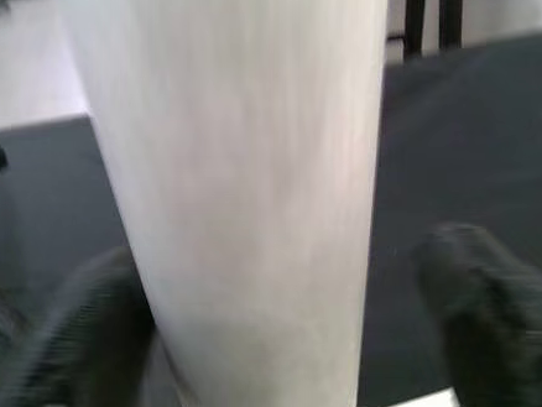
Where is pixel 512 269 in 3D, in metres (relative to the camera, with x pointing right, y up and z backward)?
(0.036, -0.010, -0.075)

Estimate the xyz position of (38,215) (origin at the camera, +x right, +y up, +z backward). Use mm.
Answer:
(-146, -8, -307)

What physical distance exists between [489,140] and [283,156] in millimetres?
294

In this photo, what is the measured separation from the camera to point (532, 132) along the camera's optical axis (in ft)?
1.04

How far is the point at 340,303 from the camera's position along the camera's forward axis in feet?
0.24

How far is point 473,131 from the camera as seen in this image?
0.32 meters

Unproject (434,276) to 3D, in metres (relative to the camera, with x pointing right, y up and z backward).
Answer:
(0.027, -0.012, -0.084)

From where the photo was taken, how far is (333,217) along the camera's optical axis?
64 millimetres

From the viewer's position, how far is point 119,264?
80 millimetres

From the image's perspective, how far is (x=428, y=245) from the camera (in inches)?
3.50

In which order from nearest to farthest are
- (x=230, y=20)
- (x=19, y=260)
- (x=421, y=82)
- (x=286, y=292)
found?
1. (x=230, y=20)
2. (x=286, y=292)
3. (x=19, y=260)
4. (x=421, y=82)

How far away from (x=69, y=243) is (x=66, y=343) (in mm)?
237

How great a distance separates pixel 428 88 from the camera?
0.38 meters

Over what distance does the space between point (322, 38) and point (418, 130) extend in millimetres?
297

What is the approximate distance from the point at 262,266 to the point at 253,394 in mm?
26

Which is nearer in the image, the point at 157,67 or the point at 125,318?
the point at 157,67

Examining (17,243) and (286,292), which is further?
(17,243)

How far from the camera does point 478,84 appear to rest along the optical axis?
376mm

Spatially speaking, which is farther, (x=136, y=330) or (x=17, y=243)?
(x=17, y=243)

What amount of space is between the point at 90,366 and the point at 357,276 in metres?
0.04

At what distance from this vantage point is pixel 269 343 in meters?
0.07

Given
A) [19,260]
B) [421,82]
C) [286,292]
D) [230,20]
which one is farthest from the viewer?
[421,82]

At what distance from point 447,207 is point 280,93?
0.23 metres
